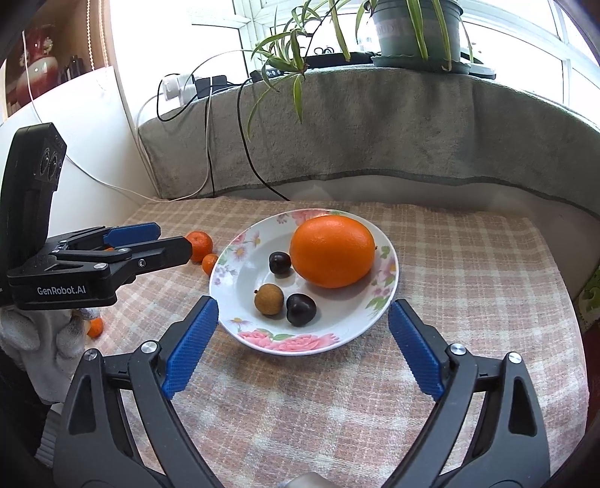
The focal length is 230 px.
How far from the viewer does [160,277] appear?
0.279 meters

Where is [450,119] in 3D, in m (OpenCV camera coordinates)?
(0.181, -0.142, 0.211)

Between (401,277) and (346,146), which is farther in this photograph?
(346,146)

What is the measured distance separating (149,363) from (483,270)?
291 mm

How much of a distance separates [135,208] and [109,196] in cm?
8.6

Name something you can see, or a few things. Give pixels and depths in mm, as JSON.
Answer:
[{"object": "checked tablecloth", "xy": [469, 263], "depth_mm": 209}]

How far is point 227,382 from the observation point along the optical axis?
15.7 centimetres

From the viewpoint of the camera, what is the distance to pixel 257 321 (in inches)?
7.42

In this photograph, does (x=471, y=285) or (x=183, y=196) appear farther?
(x=183, y=196)

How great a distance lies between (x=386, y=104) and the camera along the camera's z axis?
24.8 cm

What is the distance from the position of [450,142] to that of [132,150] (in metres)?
0.645

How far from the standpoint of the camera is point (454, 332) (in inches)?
6.16

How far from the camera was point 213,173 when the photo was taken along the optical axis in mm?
420

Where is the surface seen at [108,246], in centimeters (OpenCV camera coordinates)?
(-17.4, 0.9, 15.4)

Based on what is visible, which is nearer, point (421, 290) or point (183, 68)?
point (421, 290)

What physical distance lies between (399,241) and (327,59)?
12.92 inches

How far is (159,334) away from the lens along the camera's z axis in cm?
20.1

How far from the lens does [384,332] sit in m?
0.175
